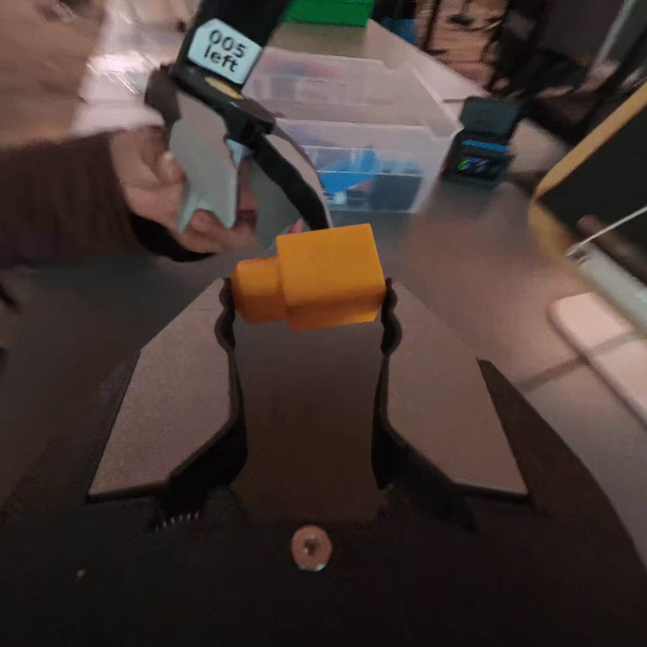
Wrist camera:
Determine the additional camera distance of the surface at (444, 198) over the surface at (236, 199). about 29.9 cm
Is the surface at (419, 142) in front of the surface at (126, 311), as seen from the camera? no
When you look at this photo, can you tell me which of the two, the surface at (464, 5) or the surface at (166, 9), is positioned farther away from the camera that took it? the surface at (464, 5)
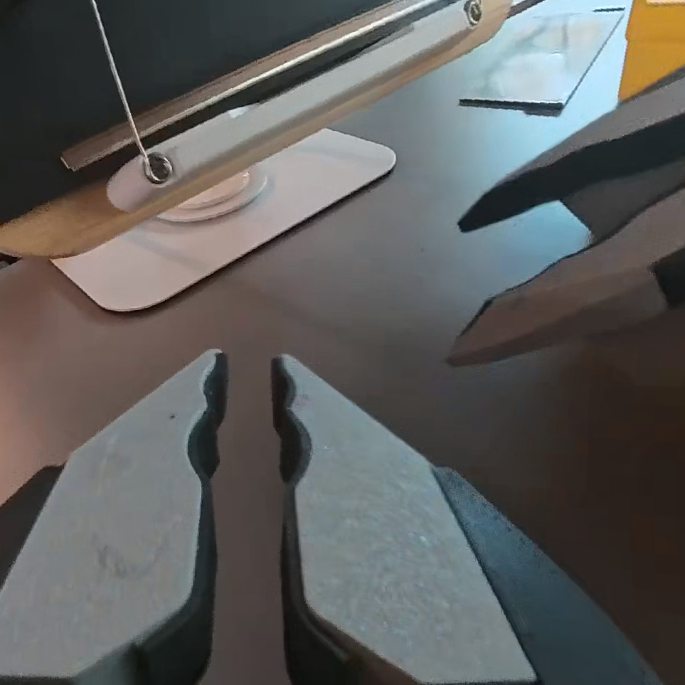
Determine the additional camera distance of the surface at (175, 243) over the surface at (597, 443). about 13.0 cm
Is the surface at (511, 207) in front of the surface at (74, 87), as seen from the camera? no
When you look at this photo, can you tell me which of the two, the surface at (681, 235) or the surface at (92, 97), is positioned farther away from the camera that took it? the surface at (92, 97)
